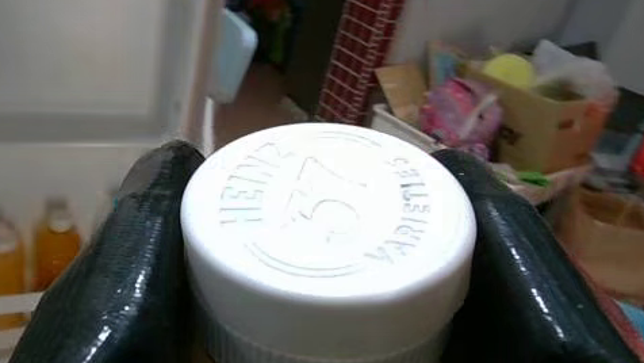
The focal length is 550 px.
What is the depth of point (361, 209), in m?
0.069
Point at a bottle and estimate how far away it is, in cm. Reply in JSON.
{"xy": [0, 243], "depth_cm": 68.9}
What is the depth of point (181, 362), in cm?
6.6
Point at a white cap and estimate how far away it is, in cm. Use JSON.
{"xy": [330, 235], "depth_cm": 6.4}
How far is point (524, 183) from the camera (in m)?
1.285
